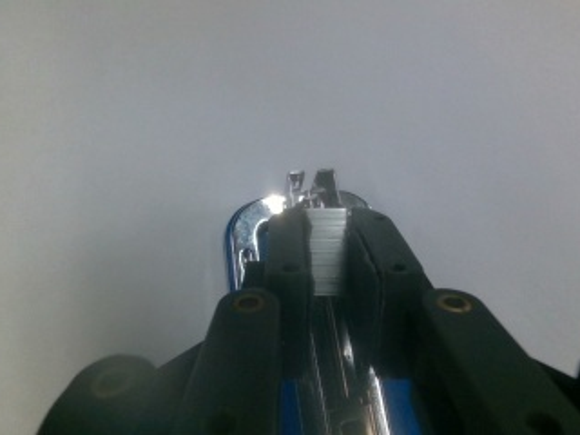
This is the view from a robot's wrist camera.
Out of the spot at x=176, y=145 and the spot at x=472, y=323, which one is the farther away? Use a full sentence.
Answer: Between the spot at x=176, y=145 and the spot at x=472, y=323, the more distant from the lens is the spot at x=176, y=145.
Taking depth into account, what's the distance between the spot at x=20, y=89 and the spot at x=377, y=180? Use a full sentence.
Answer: From the spot at x=20, y=89 to the spot at x=377, y=180 it is 16.1 centimeters.
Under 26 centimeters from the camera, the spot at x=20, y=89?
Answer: yep
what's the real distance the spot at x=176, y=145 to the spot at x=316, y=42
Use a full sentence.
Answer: The spot at x=176, y=145 and the spot at x=316, y=42 sit about 8.7 centimeters from each other.
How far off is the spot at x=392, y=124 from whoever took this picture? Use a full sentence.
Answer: The spot at x=392, y=124 sits 17.8 centimeters from the camera.
